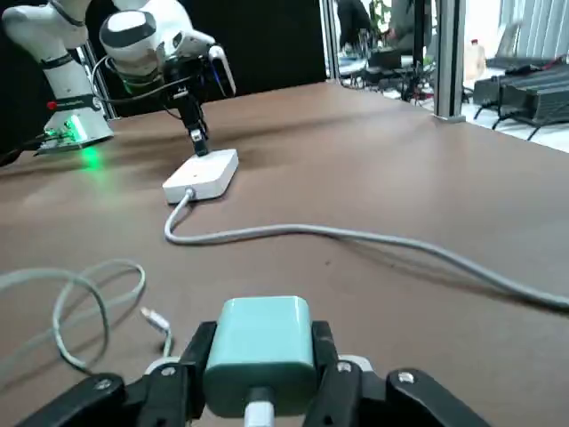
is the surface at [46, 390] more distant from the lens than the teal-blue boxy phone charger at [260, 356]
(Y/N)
Y
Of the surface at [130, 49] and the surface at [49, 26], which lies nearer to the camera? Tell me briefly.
The surface at [130, 49], by the look of it.
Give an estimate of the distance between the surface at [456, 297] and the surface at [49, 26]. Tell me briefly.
My estimate is 48.0 inches.
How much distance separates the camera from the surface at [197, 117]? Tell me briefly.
Roughly 24.9 inches.
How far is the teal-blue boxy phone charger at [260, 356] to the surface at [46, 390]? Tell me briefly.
About 7.7 inches apart.
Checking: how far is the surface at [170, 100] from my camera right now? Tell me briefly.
It's about 25.1 inches away.
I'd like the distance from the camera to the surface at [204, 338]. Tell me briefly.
Maybe 5.3 inches.
